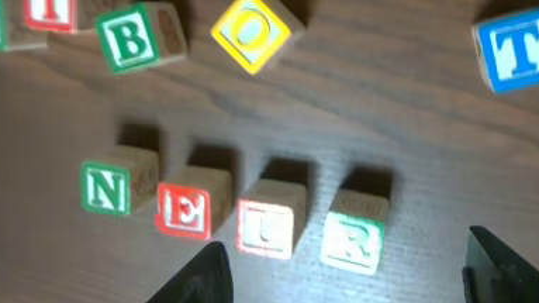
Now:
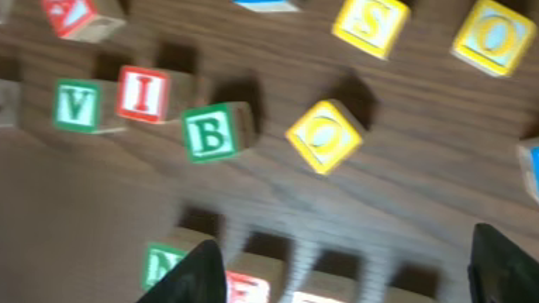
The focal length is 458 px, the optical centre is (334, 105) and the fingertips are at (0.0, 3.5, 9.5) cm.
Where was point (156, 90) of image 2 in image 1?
out of view
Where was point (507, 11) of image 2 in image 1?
out of view
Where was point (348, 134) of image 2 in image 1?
[276, 27]
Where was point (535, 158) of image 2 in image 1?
[484, 38]
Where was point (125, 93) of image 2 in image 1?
[31, 1]
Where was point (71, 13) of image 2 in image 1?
out of view
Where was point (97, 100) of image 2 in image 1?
[1, 12]
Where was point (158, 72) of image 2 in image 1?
out of view
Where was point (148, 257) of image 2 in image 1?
[85, 177]
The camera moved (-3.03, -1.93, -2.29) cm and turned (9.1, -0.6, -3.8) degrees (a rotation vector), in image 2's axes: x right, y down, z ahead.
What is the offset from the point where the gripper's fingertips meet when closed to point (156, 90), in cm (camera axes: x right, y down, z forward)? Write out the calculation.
Same point in image 1: out of view, so can't triangulate
Depth by eye ≈ 26.1 cm
Right of the camera = (x − centre x) × depth / focal length = (156 − 334) × 26.1 / 458 = -10.1 cm
Down from the camera = (y − centre y) × depth / focal length = (90 − 105) × 26.1 / 458 = -0.9 cm
Offset = (right, down, depth) − fingertips = (-10.1, -0.9, 26.1) − (0.0, 3.5, 9.5) = (-10.1, -4.4, 16.6) cm
Would the fingertips close on that exact spot? no
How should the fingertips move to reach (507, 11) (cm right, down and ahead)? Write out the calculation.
Same point in image 1: out of view, so can't triangulate
Depth by eye ≈ 22.3 cm
Right of the camera = (x − centre x) × depth / focal length = (507 − 334) × 22.3 / 458 = 8.4 cm
Down from the camera = (y − centre y) × depth / focal length = (11 − 105) × 22.3 / 458 = -4.6 cm
Offset = (right, down, depth) − fingertips = (8.4, -4.6, 22.3) − (0.0, 3.5, 9.5) = (8.4, -8.1, 12.8) cm
Would the fingertips close on that exact spot? no
